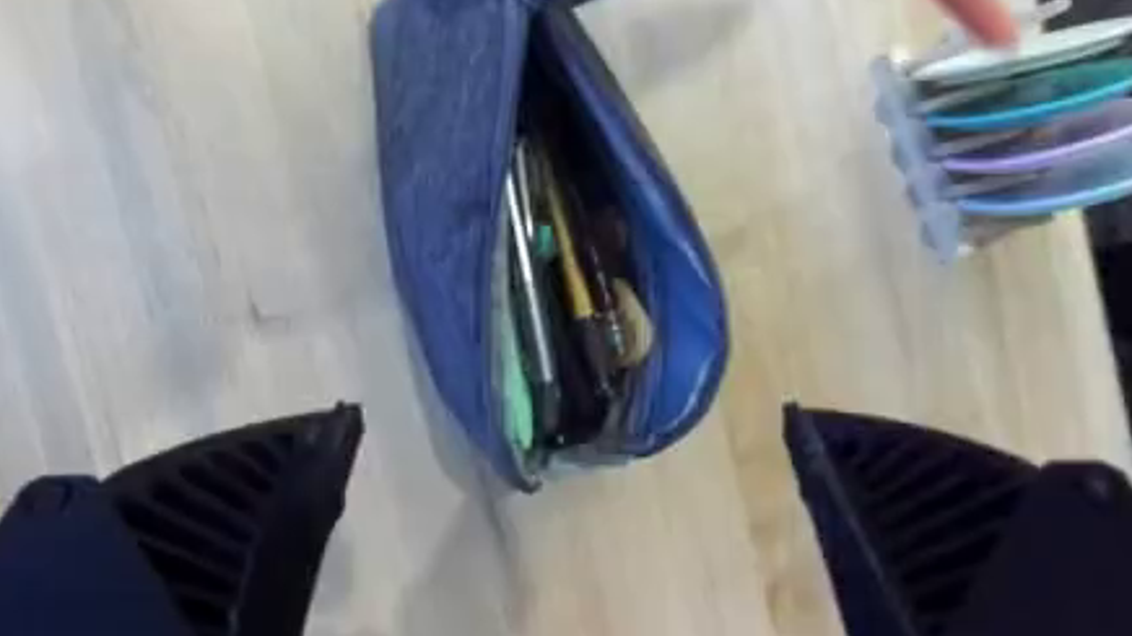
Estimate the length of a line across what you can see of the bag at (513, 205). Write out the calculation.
Actual size ~ 12.4 cm
Edges: (387, 229), (668, 176)
Size in pixels = sqrt((668 - 387)**2 + (229 - 176)**2) = 286 px
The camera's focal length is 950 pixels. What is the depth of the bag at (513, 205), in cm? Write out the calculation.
Distance = focal length * actual size / size in pixels = 950 * 12.4 / 286 = 41.2 cm
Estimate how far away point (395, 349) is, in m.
0.42
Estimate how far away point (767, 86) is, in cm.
51.7
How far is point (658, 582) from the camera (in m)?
0.47
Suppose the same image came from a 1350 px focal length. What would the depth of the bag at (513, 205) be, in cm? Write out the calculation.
Distance = focal length * actual size / size in pixels = 1350 * 12.4 / 286 = 58.5 cm
